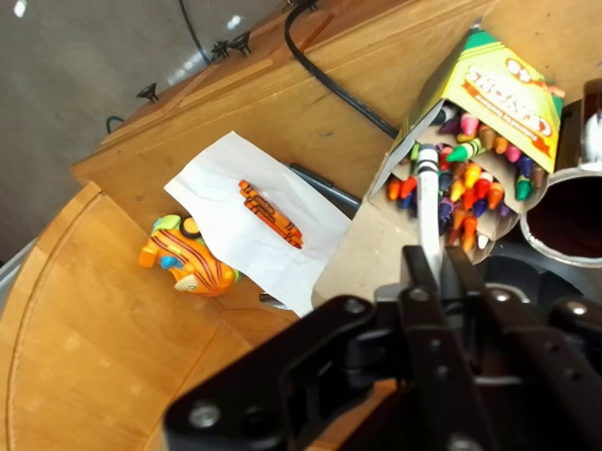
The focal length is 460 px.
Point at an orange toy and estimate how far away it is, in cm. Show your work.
Pixel: (193, 260)
Endpoints: (151, 231), (231, 286)
Size in pixels = √((231 - 151)² + (286 - 231)²) = 97 px
True size ≈ 11.6 cm
Depth = focal length × true size / size in pixels = 460 × 11.6 / 97 = 55.0 cm
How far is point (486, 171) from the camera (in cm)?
25.2
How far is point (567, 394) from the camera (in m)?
0.082
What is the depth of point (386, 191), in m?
0.262
